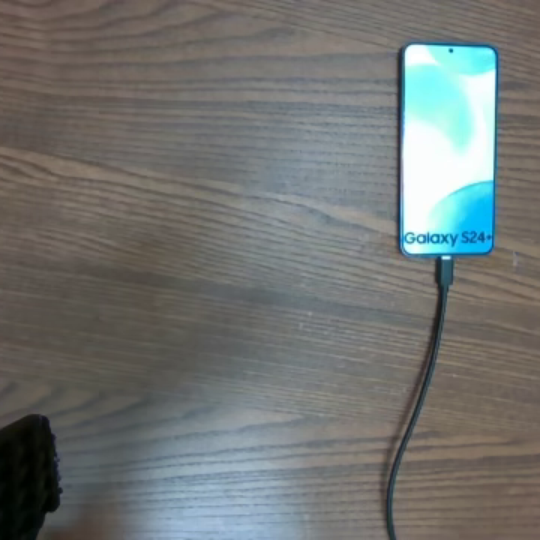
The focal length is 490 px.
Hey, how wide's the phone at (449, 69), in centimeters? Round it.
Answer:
7cm
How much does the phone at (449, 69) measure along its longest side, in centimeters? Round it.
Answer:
16cm
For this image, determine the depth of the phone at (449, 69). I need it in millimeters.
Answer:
360mm
